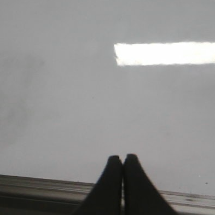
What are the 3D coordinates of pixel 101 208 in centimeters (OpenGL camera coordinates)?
(-0.2, -2.8, -7.5)

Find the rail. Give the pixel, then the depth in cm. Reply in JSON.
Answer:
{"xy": [13, 183], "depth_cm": 29.1}

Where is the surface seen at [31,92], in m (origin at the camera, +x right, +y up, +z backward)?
(-0.088, 0.017, -0.321)

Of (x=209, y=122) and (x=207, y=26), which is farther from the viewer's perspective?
(x=207, y=26)

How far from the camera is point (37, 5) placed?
358 millimetres

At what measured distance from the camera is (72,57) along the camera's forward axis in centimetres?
32.4

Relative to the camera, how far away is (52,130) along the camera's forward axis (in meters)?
0.301

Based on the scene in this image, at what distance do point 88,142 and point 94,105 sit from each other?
0.041m

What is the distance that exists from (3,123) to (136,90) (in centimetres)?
15.6

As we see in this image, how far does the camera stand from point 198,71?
28.8 centimetres

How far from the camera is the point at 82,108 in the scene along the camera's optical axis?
0.302m

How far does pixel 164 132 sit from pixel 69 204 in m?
0.120

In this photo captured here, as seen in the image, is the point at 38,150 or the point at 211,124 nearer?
the point at 211,124

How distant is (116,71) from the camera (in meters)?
0.308

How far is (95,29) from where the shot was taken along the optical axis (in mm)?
331

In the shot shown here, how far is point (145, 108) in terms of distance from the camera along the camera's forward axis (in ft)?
0.941

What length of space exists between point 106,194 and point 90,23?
0.932 feet

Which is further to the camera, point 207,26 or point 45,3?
point 45,3
